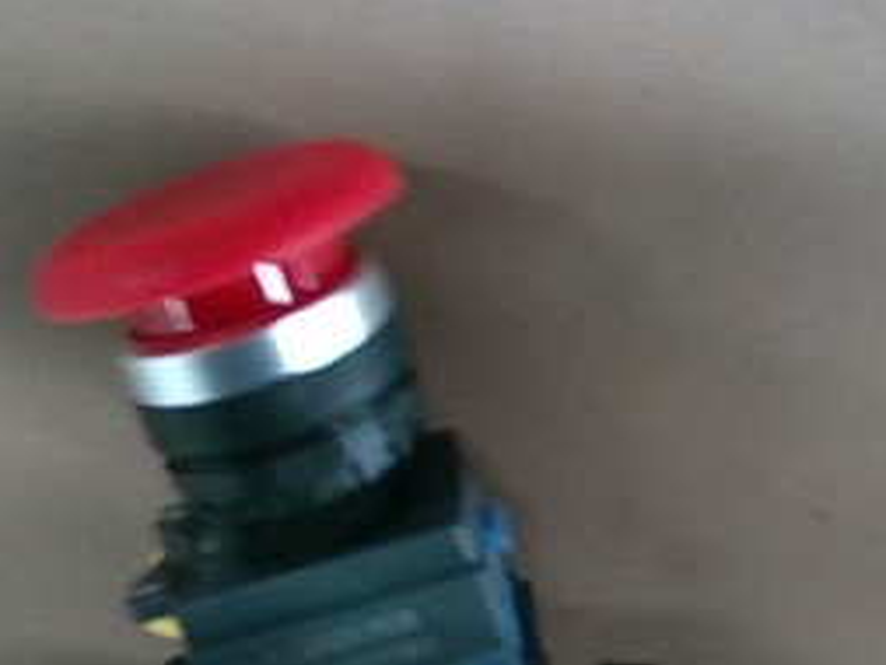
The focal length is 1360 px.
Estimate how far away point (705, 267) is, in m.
0.161
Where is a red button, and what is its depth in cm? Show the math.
Position in the image: (225, 246)
Edge pixels: (53, 317), (400, 184)
Size in the image = sqrt((400 - 53)**2 + (317 - 184)**2) = 372 px
Actual size ~ 3.7 cm
Depth = focal length * actual size / size in the image = 1360 * 3.7 / 372 = 13.5 cm
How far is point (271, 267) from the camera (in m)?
0.133
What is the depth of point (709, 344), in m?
0.163
